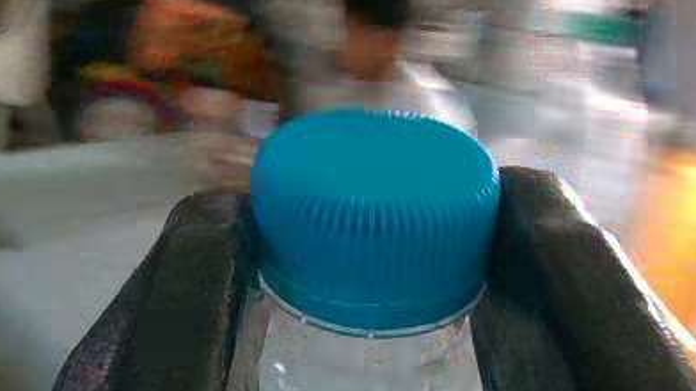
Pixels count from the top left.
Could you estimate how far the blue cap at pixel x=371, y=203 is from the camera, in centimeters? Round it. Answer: 8 centimeters
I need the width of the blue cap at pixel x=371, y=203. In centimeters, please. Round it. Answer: 3 centimeters
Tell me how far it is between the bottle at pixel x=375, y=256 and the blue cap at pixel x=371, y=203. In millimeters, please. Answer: 6 millimeters
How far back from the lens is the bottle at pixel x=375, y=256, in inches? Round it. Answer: 3 inches
